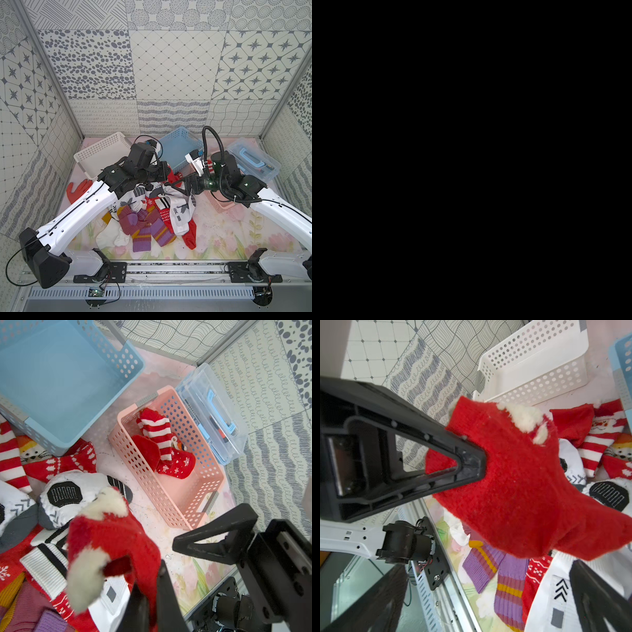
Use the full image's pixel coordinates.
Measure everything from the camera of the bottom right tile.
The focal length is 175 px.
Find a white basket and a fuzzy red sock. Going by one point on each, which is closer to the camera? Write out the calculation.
White basket: pixel (535, 382), depth ≈ 40.0 cm
Fuzzy red sock: pixel (521, 487), depth ≈ 9.4 cm
Comparison: 9.4 < 40.0
Closer to the camera: fuzzy red sock
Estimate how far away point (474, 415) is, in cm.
9.3
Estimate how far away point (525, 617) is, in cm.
27.4
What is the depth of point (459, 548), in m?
0.45
